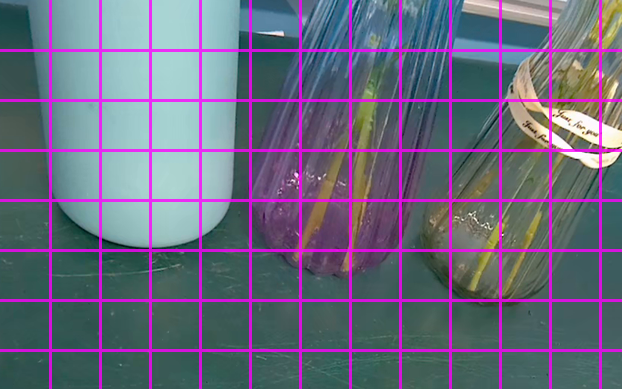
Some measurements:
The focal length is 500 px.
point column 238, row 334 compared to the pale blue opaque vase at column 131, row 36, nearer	the pale blue opaque vase at column 131, row 36
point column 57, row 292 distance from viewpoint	271 mm
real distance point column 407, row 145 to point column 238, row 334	131 mm
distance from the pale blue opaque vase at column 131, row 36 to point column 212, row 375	146 mm
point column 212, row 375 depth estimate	256 mm
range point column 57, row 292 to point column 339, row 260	144 mm
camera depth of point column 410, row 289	324 mm
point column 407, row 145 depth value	270 mm
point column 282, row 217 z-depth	295 mm
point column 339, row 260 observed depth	301 mm
